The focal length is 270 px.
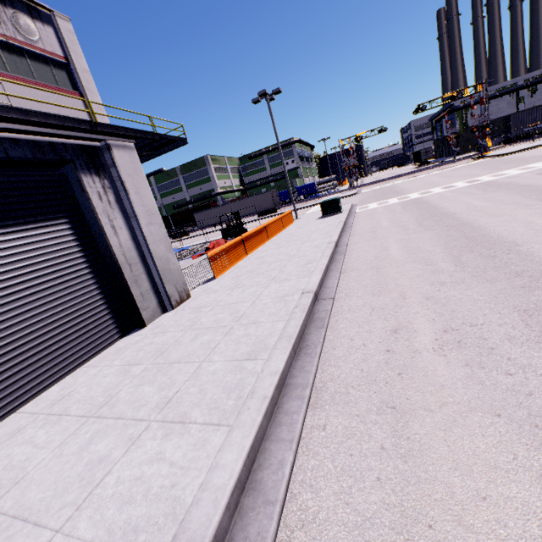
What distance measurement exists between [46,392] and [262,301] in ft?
15.4

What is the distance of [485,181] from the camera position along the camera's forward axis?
54.2 feet

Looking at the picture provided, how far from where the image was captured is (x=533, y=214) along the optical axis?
8.20m

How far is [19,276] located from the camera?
5.25m

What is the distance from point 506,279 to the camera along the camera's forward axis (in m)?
5.09

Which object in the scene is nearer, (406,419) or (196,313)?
(406,419)

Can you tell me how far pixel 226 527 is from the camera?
7.50 ft

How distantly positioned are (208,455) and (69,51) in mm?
21519

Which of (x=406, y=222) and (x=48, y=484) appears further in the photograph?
(x=406, y=222)

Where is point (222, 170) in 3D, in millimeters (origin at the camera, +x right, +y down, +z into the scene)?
(-11680, -24070, 65000)

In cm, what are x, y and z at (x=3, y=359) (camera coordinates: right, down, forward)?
(-479, 159, 486)

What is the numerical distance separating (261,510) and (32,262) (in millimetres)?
6108

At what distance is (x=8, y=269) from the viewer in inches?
202

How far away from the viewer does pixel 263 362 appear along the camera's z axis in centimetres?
422

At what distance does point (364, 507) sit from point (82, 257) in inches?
279

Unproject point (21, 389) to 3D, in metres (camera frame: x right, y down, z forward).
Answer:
(-4.61, 2.18, 5.01)

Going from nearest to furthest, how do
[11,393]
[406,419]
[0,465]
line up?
1. [406,419]
2. [0,465]
3. [11,393]

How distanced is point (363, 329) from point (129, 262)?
6.09 meters

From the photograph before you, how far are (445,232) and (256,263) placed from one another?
680 cm

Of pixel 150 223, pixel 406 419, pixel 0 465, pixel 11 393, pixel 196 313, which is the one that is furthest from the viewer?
pixel 150 223

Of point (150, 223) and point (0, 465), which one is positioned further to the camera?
point (150, 223)

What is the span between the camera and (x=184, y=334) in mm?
6113

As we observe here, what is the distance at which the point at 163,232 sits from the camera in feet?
27.2
